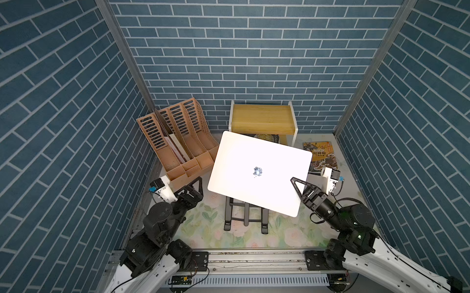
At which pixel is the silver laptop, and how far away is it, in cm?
(258, 172), 58.9 cm
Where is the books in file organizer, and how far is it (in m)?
(182, 157), 0.938 m
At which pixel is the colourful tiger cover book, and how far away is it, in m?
(323, 156), 1.083 m
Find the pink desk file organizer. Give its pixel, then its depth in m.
(183, 142), 1.023 m
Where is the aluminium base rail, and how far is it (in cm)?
(295, 265), 75.3 cm
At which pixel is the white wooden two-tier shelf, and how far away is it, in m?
(278, 122), 0.824 m
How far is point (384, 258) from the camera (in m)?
0.487
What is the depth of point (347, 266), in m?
0.622
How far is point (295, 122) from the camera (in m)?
0.785
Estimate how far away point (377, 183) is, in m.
0.899
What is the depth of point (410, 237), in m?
0.719
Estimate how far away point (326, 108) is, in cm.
112.9
